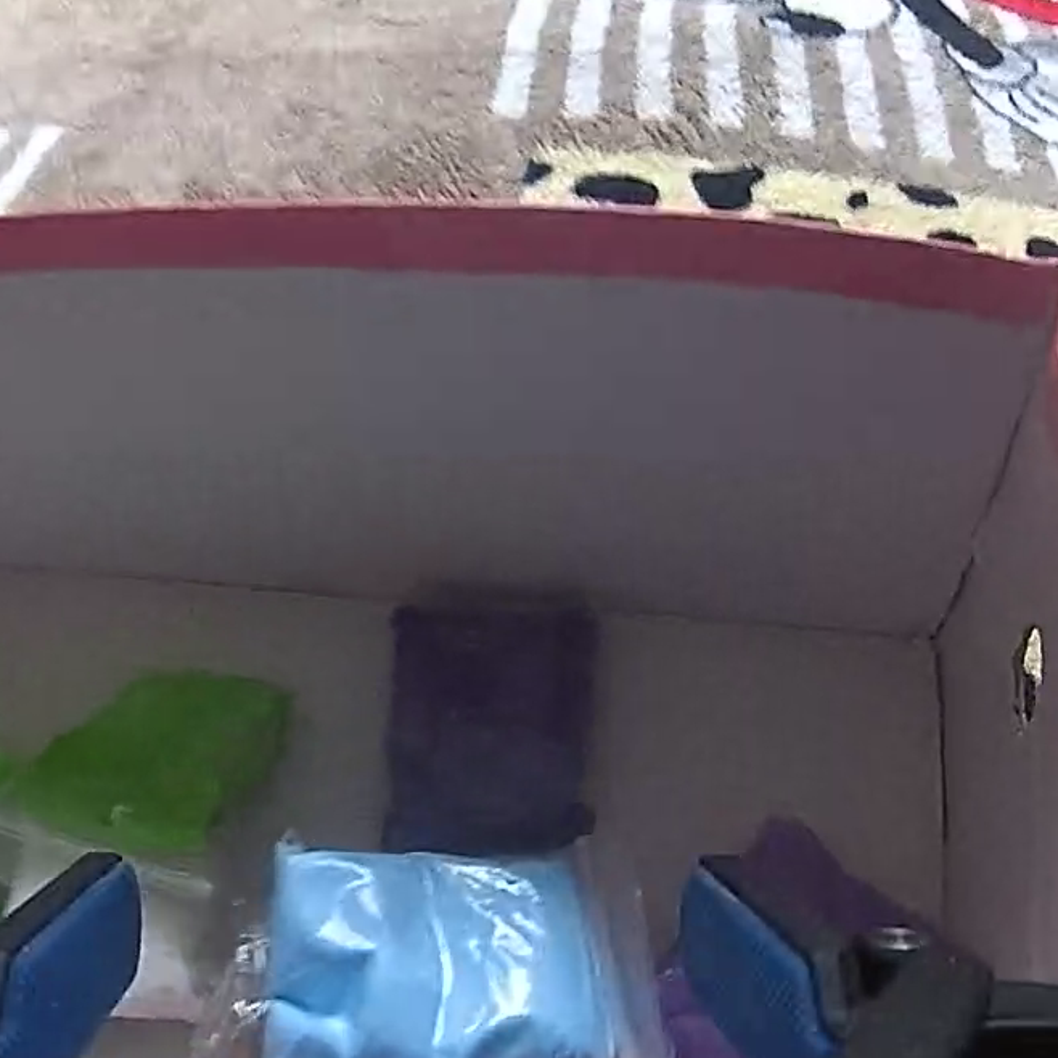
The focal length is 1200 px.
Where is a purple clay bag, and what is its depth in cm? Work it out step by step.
Position in the image: (487, 725)
Edge pixels: (386, 719), (593, 729)
Apparent size = √((593 − 386)² + (729 − 719)²) = 207 px
Actual size ≈ 4.1 cm
Distance from the camera = focal length × actual size ÷ apparent size = 1200 × 4.1 ÷ 207 = 23.8 cm
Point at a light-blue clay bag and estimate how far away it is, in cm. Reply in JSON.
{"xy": [439, 975], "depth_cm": 16.0}
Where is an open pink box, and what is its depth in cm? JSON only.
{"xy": [343, 243], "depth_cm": 18.0}
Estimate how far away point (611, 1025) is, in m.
0.161
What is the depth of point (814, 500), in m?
0.206
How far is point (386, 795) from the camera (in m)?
0.230
